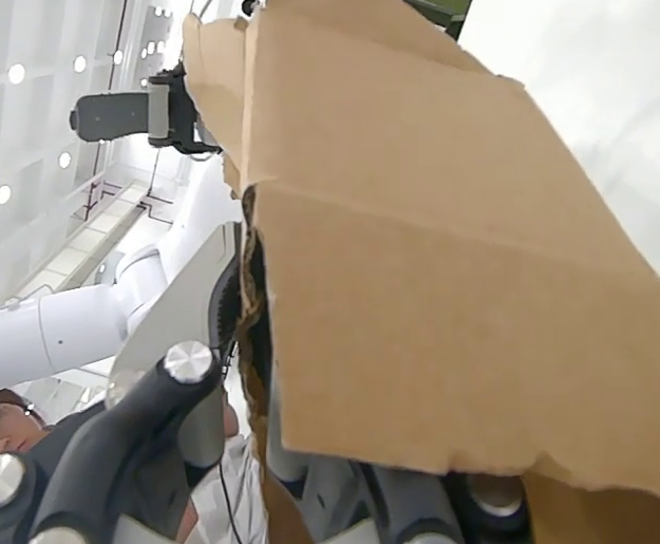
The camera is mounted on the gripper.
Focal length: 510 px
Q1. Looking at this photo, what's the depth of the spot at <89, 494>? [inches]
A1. Roughly 2.5 inches.

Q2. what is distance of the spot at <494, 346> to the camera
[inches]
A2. Roughly 3.0 inches.

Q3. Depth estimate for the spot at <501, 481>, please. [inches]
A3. Roughly 3.0 inches.

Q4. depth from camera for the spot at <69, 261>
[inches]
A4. Roughly 235.1 inches.

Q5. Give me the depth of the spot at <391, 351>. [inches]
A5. Roughly 2.8 inches.

